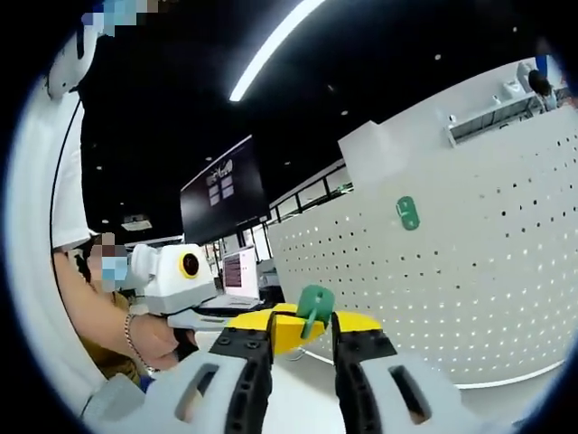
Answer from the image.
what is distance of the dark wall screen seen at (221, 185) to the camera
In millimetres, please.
Looks like 764 millimetres.

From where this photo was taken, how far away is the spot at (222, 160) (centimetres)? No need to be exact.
Looks like 77 centimetres.

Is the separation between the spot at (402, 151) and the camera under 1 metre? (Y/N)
N

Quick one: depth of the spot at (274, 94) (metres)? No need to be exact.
Depth: 2.02 metres.

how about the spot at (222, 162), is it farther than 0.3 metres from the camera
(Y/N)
Y

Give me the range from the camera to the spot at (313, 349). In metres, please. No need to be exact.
Around 0.42 metres.

